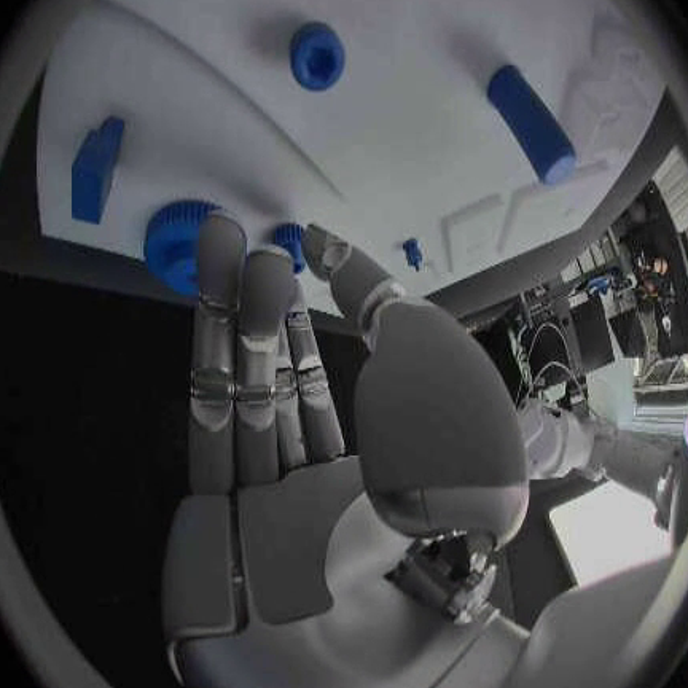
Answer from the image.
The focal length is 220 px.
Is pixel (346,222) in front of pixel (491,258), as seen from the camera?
Yes.
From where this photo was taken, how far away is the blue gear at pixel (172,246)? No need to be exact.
About 9 centimetres.
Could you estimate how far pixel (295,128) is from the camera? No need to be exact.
Roughly 7 centimetres from the viewpoint.
